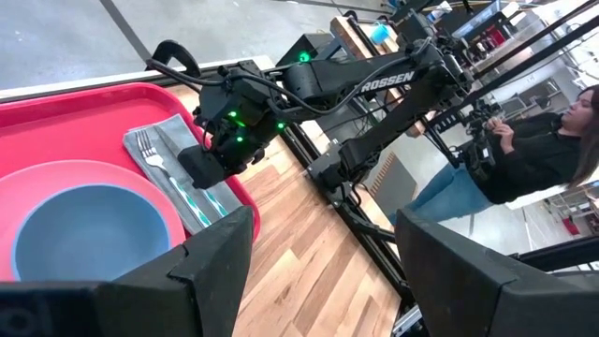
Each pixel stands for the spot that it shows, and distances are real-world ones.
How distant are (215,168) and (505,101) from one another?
4.314 metres

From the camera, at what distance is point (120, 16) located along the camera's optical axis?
1.728 m

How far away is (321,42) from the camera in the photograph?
2.293 metres

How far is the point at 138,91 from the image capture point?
0.542 meters

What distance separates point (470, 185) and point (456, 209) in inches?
6.61

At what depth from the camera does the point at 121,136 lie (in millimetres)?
493

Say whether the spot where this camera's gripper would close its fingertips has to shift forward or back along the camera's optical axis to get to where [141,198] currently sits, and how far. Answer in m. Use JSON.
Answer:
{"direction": "forward", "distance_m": 0.277}

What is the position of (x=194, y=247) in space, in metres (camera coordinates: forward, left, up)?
(0.074, 0.026, -0.019)

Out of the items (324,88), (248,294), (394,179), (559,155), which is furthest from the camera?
(394,179)

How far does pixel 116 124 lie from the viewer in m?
0.497

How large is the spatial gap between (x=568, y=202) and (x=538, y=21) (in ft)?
9.881

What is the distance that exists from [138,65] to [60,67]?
0.381 metres

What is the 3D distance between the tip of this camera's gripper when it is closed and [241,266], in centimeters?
3.5

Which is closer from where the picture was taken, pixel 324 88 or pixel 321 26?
pixel 324 88

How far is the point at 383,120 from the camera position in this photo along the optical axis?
0.624 metres

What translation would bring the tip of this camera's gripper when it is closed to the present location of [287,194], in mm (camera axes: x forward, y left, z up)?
(589, 41, -34)

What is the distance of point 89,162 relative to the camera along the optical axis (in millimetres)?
419

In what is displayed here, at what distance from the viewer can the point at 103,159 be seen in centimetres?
45.6

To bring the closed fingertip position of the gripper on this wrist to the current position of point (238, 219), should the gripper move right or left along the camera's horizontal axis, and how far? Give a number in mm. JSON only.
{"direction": "left", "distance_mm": 30}

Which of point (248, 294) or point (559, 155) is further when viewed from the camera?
point (559, 155)

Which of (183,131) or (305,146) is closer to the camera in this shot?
(183,131)

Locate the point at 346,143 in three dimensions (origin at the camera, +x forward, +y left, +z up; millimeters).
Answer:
(721, -108, 65)

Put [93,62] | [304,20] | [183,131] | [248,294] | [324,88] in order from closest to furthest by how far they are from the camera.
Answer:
1. [324,88]
2. [248,294]
3. [183,131]
4. [93,62]
5. [304,20]

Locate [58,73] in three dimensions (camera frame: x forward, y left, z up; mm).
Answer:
(1337, 1083, 435)

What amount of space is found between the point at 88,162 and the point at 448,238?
47.6cm

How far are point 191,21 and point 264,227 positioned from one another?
206.5 centimetres

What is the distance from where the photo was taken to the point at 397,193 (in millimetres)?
3058
